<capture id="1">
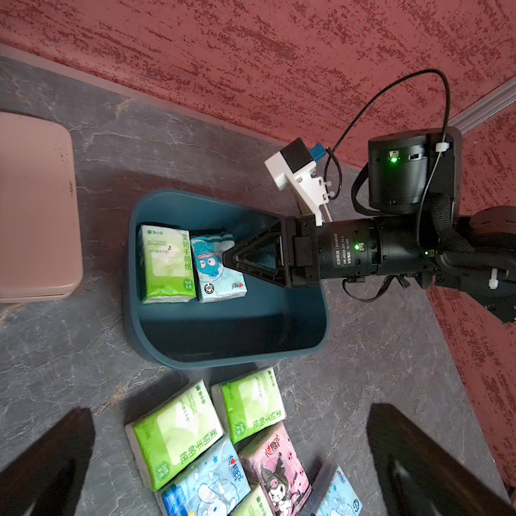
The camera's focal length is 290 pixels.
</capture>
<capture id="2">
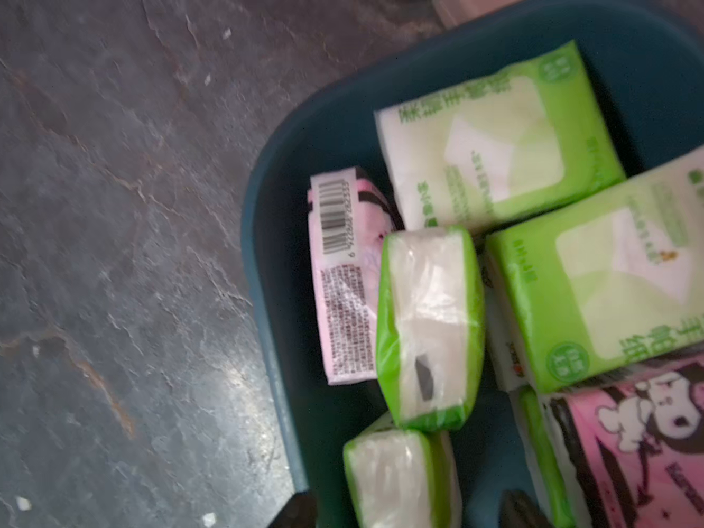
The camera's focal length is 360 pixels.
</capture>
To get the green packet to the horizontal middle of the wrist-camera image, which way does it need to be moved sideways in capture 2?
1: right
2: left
2: left
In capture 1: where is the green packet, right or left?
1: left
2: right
1: left
